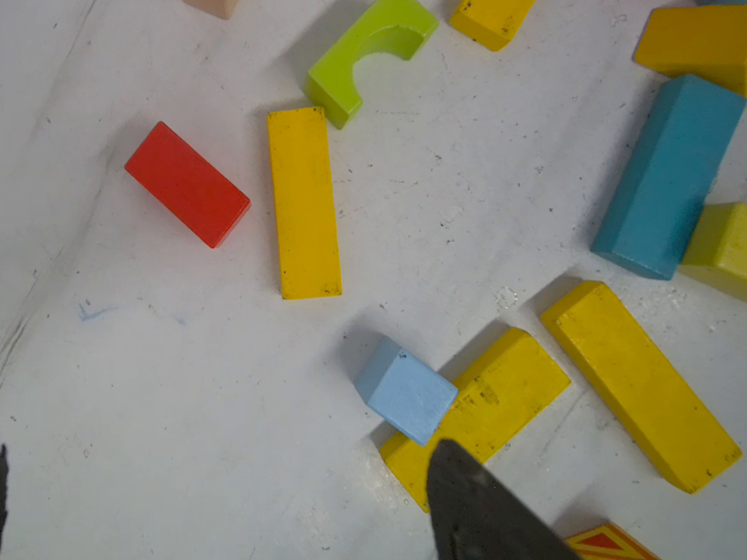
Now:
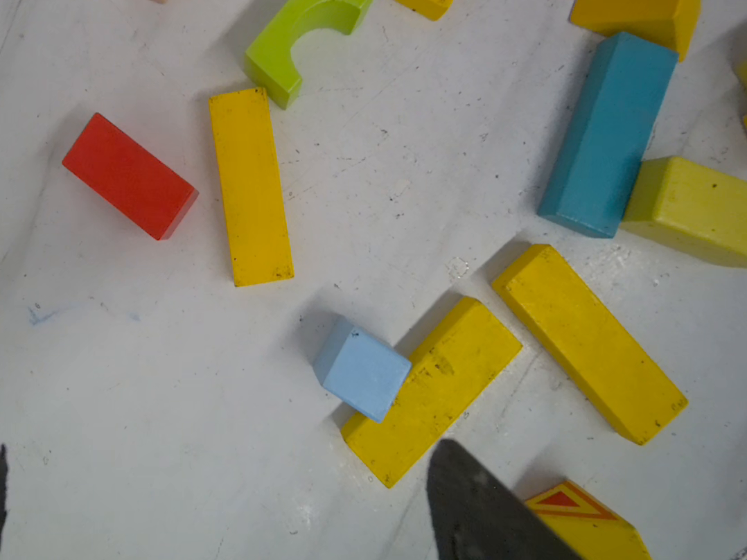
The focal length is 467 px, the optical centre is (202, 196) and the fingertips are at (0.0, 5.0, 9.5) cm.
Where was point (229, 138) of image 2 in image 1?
[285, 154]
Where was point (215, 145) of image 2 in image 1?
[271, 160]
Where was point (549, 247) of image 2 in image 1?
[602, 285]
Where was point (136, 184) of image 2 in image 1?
[193, 192]
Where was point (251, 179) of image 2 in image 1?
[305, 195]
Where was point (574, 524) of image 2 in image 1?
out of view
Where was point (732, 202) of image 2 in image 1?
out of view
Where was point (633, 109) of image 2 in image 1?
[697, 152]
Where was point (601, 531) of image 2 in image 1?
out of view
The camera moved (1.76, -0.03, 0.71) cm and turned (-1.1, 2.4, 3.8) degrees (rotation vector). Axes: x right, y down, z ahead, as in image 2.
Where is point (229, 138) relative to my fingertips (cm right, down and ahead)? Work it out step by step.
Match in image 1: (285, 154)
Lens distortion: small
With the camera's turn undone = (285, 154) rotated by (1.1, -2.4, -3.8) degrees = (262, 141)
Disparity in x = 262 - 229 = 33 px
Pixels from centre = 262 - 202 = 60 px
Depth = (focal length * move right - pixels from centre * move ahead) / disparity = (467 * 1.76 - 60 * 0.71) / 33 = (821.92 - 42.6) / 33 = 779.32 / 33 = 23.6 cm
Right of the camera ~ 1.4 cm
Down from the camera ~ -2.7 cm
From the fingertips = (right, down, depth) - fingertips = (1.4, -2.7, 23.6) - (0.0, 5.0, 9.5) = (1.4, -7.7, 14.1) cm
Between the fingers? no
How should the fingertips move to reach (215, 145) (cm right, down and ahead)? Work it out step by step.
Match in image 1: (271, 160)
Lens distortion: small
With the camera's turn undone = (271, 160) rotated by (1.1, -2.4, -3.8) degrees = (248, 147)
Disparity in x = 248 - 215 = 33 px
Pixels from centre = 248 - 202 = 46 px
Depth = (focal length * move right - pixels from centre * move ahead) / disparity = (467 * 1.76 - 46 * 0.71) / 33 = (821.92 - 32.66) / 33 = 789.26 / 33 = 23.9 cm
Right of the camera ~ 0.7 cm
Down from the camera ~ -2.4 cm
From the fingertips = (right, down, depth) - fingertips = (0.7, -2.4, 23.9) - (0.0, 5.0, 9.5) = (0.7, -7.4, 14.4) cm
Between the fingers? no
